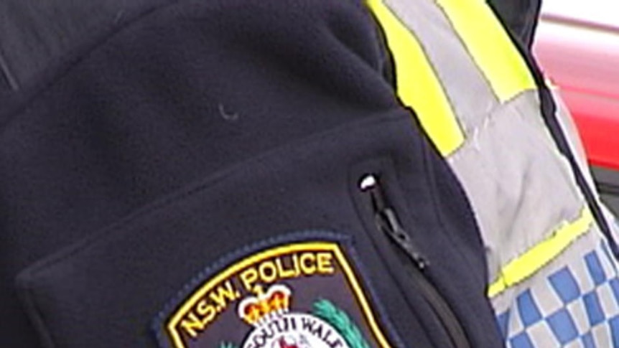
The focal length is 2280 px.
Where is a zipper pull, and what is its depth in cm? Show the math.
Position in the image: (391, 220)
Edge pixels: (362, 177), (422, 270)
Apparent size = sqrt((422 - 362)**2 + (270 - 177)**2) = 111 px
Physical size ~ 4.8 cm
Depth = focal length * physical size / apparent size = 2280 * 4.8 / 111 = 98.6 cm
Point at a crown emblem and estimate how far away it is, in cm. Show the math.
Position in the image: (265, 305)
Edge pixels: (240, 317), (291, 293)
Apparent size = sqrt((291 - 240)**2 + (317 - 293)**2) = 56 px
Physical size ~ 2.4 cm
Depth = focal length * physical size / apparent size = 2280 * 2.4 / 56 = 97.7 cm
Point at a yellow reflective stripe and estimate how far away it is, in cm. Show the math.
Position in the image: (541, 254)
Edge pixels: (487, 293), (592, 215)
Apparent size = sqrt((592 - 487)**2 + (293 - 215)**2) = 131 px
Physical size ~ 6.7 cm
Depth = focal length * physical size / apparent size = 2280 * 6.7 / 131 = 116.6 cm
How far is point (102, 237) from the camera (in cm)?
94.8
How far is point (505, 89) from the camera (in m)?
1.201
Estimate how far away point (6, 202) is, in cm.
95.4
